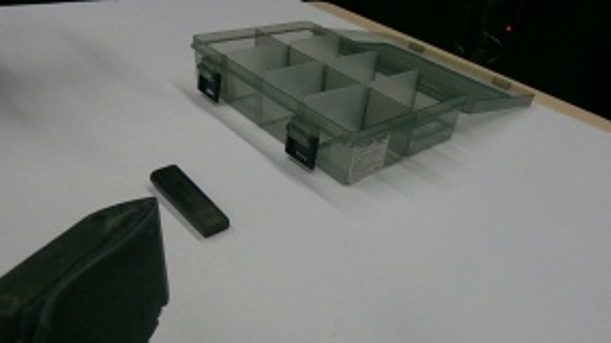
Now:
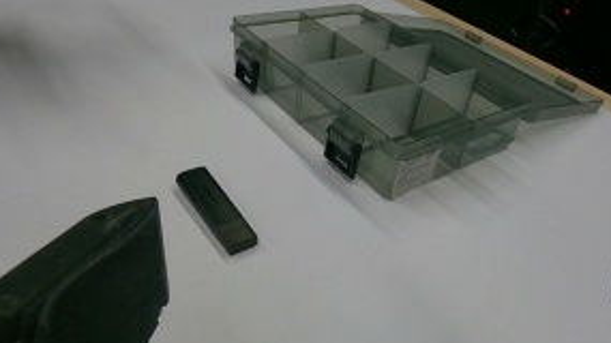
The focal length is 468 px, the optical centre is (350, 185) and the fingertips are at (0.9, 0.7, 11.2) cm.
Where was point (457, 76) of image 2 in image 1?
[401, 76]
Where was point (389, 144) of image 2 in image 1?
[343, 135]
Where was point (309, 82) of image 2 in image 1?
[267, 86]
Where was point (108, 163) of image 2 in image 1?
[81, 168]
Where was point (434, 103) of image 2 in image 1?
[382, 101]
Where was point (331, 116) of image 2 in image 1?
[289, 117]
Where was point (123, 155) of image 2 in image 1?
[95, 160]
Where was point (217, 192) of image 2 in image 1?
[189, 185]
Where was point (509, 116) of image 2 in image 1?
[448, 108]
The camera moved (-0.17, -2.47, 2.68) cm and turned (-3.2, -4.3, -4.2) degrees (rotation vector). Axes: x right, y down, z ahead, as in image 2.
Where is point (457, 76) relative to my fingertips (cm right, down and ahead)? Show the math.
Same point in image 1: (401, 76)
Lens distortion: small
Corrected for the turn = (401, 76) rotated by (3.2, 4.3, 4.2) degrees = (447, 52)
Disparity in y = 52 - 76 = -24 px
Pixels from centre = 52 - 185 = -133 px
Depth = (focal length * move down - pixels from centre * move ahead) / disparity = (468 * (-2.47) - (-133) * 2.68) / (-24) = (-1155.96 - (-356.44)) / (-24) = -799.52 / (-24) = 33.3 cm
Right of the camera = (x - centre x) * depth / focal length = (457 - 350) * 33.3 / 468 = 7.6 cm
Down from the camera = (y - centre y) * depth / focal length = (76 - 185) * 33.3 / 468 = -7.8 cm
Offset = (right, down, depth) - fingertips = (7.6, -7.8, 33.3) - (0.9, 0.7, 11.2) = (6.7, -8.5, 22.1) cm
If I closed now, would that point be between the fingertips? no
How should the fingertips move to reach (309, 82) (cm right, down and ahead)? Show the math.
Same point in image 1: (267, 86)
Lens distortion: small
Corrected for the turn = (267, 86) rotated by (3.2, 4.3, 4.2) degrees = (310, 55)
Disparity in y = 55 - 82 = -27 px
Pixels from centre = 55 - 185 = -130 px
Depth = (focal length * move down - pixels from centre * move ahead) / disparity = (468 * (-2.47) - (-130) * 2.68) / (-27) = (-1155.96 - (-348.4)) / (-27) = -807.56 / (-27) = 29.9 cm
Right of the camera = (x - centre x) * depth / focal length = (309 - 350) * 29.9 / 468 = -2.6 cm
Down from the camera = (y - centre y) * depth / focal length = (82 - 185) * 29.9 / 468 = -6.6 cm
Offset = (right, down, depth) - fingertips = (-2.6, -6.6, 29.9) - (0.9, 0.7, 11.2) = (-3.5, -7.3, 18.7) cm
If I closed now, would that point be between the fingertips? no
